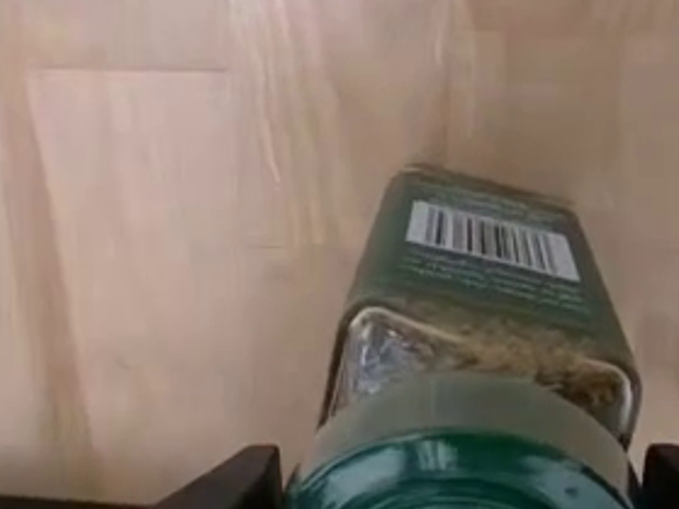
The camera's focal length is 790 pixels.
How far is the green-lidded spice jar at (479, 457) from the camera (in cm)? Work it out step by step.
Actual span ≈ 3.6 cm
Opposite edges: (319, 424), (631, 489)
Apparent span = √((631 - 319)² + (489 - 424)²) = 319 px
Distance = focal length · actual span / apparent span = 790 · 3.6 / 319 = 8.9 cm
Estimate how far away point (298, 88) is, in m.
0.168
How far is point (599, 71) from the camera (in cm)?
16.1
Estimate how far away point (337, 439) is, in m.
0.090
